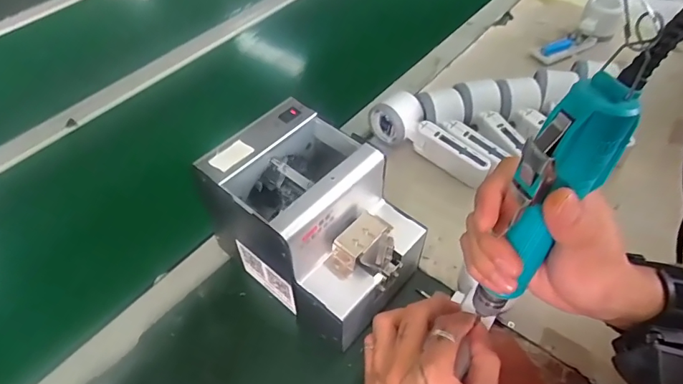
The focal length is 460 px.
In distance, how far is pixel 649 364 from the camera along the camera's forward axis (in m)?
0.305

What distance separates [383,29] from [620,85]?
4.133ft

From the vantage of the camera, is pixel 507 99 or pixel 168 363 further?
pixel 507 99

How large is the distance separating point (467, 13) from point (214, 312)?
1205 millimetres

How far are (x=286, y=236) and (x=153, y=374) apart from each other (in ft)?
0.649

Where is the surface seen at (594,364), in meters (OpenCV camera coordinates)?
(0.236, 0.160, 0.429)

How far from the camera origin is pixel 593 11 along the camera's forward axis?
72.4 centimetres

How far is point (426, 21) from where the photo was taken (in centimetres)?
137.3

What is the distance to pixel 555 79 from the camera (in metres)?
0.612

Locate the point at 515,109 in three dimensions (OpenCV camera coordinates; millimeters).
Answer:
(230, -109, 605)

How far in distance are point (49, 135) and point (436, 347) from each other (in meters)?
0.618

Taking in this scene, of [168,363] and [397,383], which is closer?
[397,383]

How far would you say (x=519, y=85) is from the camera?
61.1cm

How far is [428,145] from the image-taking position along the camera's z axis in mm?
576

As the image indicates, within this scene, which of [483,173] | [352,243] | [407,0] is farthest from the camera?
[407,0]

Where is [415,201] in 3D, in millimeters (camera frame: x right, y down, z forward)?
(89, 12, 555)

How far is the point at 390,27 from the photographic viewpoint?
1.383 m

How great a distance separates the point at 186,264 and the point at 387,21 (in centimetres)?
107.5

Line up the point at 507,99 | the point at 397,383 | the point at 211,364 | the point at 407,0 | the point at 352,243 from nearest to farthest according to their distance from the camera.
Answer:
the point at 397,383 < the point at 352,243 < the point at 211,364 < the point at 507,99 < the point at 407,0

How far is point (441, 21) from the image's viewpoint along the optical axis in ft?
4.519

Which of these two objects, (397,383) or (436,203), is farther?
(436,203)

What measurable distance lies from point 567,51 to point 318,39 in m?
0.819

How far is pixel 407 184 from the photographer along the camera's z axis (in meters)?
0.569
